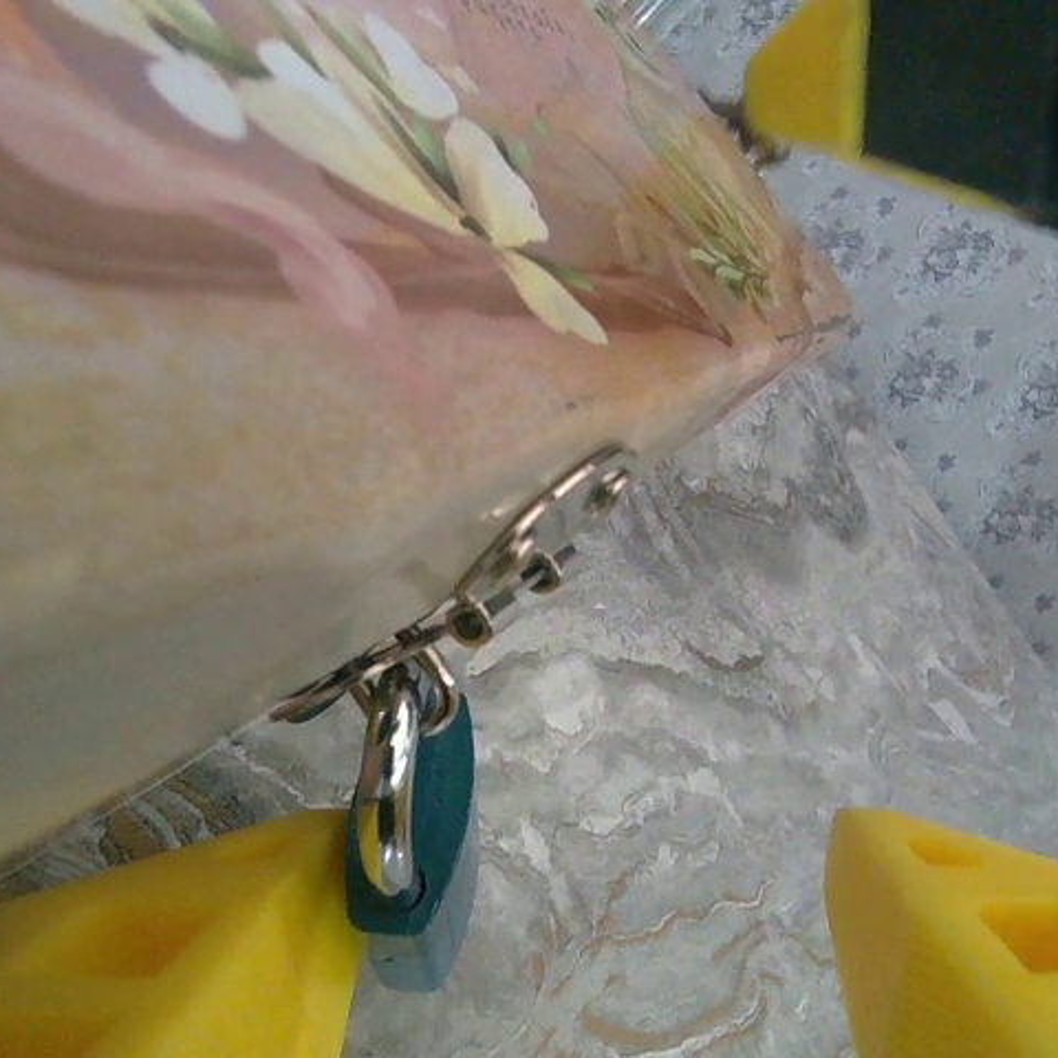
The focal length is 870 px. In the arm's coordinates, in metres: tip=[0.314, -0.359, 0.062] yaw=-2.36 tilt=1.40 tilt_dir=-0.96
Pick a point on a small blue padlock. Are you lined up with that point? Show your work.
Small blue padlock: pixel (413, 825)
Spot straight below the gripper: (356, 980)
Offset right in the image: about -0.022 m, ignoring height (the point only appears right of the landing spot because of the viewpoint)
Offset up in the image: about -0.005 m, ignoring height (the point only appears above the landing spot because of the viewpoint)
Image right, in the arm's axes = (cos(yaw), sin(yaw)) = (cos(-2.36), sin(-2.36)) = (-0.710, -0.704)
Image up, in the arm's axes = (-sin(yaw), cos(yaw)) = (0.704, -0.710)
Move = offset right * image right + offset up * image up = -0.022 * (-0.710, -0.704) + (-0.005) * (0.704, -0.710) = (0.012, 0.019) m
Target = tip + move = (0.314, -0.359) + (0.012, 0.019) = (0.326, -0.340) m
Length of the move = sqrt(0.012^2 + 0.019^2) = 0.022 m
Lined up (within 0.02 m)? 0.022 >= 0.02, so no
